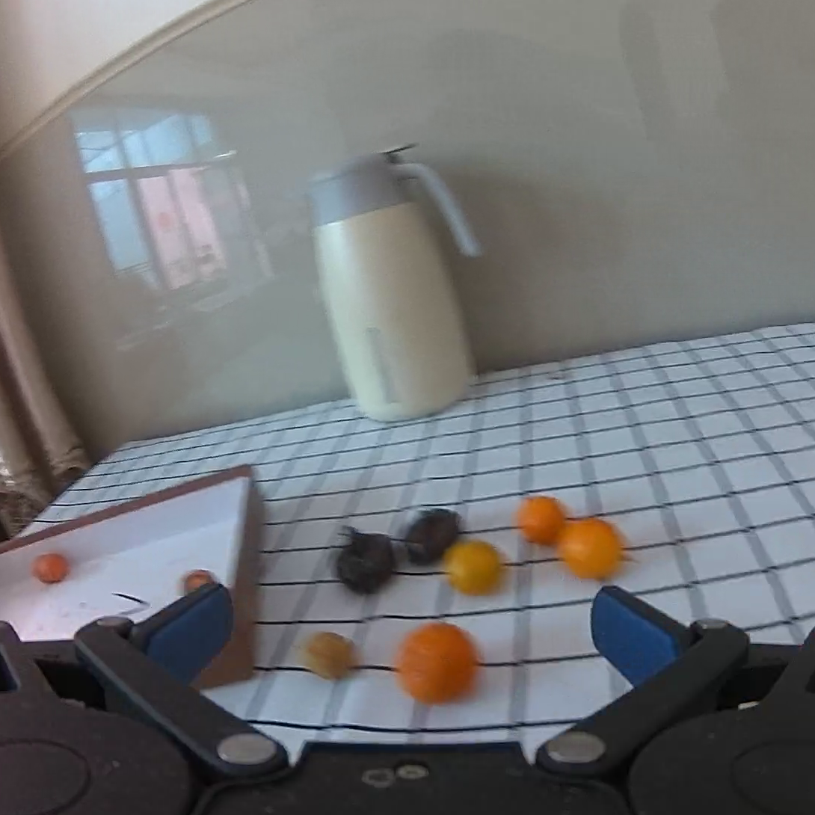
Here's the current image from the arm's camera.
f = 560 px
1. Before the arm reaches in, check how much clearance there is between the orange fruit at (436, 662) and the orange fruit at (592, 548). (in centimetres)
7.7
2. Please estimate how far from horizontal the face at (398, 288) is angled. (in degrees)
84
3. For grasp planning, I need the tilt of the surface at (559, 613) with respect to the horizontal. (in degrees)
0
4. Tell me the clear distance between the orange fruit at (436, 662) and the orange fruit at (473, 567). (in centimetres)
5.3
